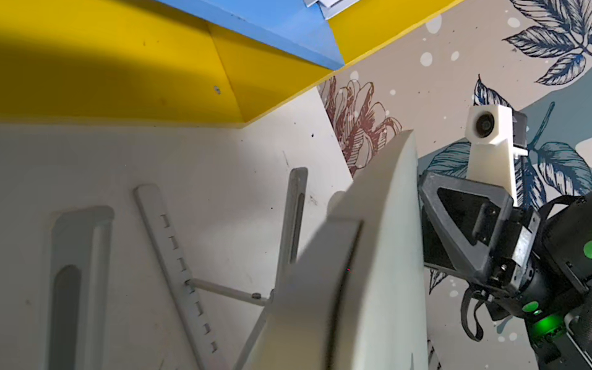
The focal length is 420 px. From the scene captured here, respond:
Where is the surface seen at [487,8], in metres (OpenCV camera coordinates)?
(0.338, -0.289, 0.684)

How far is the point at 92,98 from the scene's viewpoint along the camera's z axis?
1.051 ft

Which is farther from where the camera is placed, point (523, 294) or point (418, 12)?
point (418, 12)

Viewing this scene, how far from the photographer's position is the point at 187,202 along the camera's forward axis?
1.229 ft

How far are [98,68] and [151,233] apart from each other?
0.123m

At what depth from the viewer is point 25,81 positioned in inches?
11.10

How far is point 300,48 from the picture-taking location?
33.5 cm

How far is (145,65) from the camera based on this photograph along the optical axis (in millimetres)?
377

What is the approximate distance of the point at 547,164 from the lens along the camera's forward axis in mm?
660

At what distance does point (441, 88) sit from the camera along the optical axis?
28.84 inches

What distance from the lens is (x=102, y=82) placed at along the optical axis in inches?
13.05

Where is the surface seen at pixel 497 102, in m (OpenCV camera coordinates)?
(0.355, -0.136, 0.689)

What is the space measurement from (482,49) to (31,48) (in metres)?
0.656

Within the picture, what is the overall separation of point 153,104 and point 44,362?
0.859ft

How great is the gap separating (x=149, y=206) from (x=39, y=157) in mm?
79

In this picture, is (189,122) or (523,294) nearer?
(523,294)

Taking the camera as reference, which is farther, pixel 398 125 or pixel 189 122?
pixel 398 125

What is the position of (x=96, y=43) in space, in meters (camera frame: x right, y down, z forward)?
(-0.150, -0.103, 0.340)

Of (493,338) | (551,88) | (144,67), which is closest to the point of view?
(144,67)

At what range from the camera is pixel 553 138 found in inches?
25.66

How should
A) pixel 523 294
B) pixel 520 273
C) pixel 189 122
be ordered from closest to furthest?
pixel 520 273 → pixel 523 294 → pixel 189 122

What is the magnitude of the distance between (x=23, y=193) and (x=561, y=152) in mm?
717

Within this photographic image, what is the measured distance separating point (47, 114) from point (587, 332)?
0.444m
